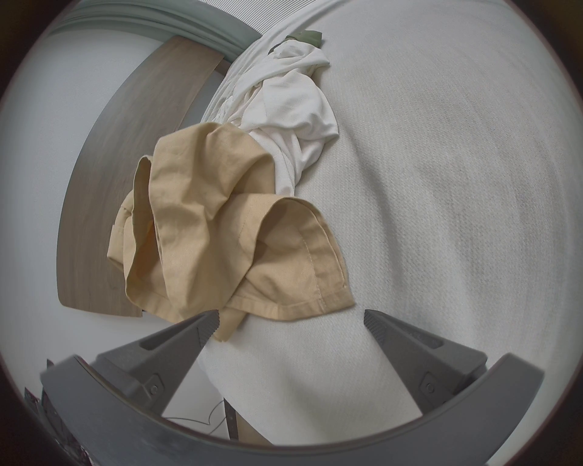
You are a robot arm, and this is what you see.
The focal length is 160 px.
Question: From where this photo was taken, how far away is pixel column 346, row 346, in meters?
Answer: 0.085

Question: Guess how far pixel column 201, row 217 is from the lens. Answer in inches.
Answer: 3.7

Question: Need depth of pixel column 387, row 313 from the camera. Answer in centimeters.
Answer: 7.6

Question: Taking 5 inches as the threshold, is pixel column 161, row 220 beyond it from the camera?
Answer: no

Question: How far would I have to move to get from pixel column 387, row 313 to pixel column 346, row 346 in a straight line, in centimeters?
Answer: 3.4

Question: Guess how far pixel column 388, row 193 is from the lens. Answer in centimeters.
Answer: 8.6

